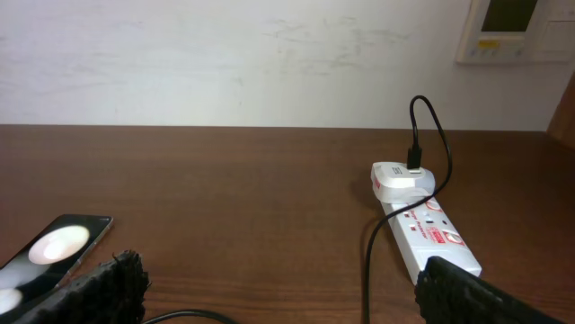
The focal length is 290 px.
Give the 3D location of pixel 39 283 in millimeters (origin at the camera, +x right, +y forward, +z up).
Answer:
(-237, 279, -119)

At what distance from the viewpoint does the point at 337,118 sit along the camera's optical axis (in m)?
0.616

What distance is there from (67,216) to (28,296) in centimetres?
11.7

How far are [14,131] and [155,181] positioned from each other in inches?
16.04

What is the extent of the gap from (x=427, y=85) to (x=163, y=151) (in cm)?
52.4

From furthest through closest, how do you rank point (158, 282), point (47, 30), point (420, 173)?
point (47, 30), point (420, 173), point (158, 282)

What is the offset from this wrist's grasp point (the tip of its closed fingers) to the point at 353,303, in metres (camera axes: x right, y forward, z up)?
(0.064, 0.175, -0.098)

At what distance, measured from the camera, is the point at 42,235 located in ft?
1.104

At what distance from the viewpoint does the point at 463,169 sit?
0.482 m

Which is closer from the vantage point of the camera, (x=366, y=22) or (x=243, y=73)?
(x=366, y=22)

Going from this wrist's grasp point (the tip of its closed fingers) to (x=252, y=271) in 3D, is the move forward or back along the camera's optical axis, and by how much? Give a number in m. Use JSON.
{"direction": "forward", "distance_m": 0.206}

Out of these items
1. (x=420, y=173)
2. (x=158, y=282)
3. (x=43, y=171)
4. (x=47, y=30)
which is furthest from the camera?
(x=47, y=30)

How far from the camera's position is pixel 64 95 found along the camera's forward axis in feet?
1.955

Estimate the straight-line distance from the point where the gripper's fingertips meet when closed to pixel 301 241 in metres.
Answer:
0.250

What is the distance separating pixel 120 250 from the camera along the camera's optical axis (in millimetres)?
323

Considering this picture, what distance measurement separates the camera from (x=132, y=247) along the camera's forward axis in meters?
0.327

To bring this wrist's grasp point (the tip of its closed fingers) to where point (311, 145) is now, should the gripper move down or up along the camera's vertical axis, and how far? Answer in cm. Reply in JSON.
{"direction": "up", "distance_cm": 6.4}

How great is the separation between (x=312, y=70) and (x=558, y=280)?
46.2cm

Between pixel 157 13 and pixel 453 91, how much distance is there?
585 millimetres

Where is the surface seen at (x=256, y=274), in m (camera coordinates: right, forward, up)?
(-0.029, 0.297, -0.116)

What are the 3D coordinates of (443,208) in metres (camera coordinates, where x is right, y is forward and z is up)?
(0.215, 0.394, -0.064)

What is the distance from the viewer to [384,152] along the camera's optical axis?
53.4 cm

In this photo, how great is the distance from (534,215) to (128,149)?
0.643 metres

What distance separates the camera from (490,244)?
1.104 feet

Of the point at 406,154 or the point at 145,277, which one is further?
the point at 406,154

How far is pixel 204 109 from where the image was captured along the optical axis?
0.609m
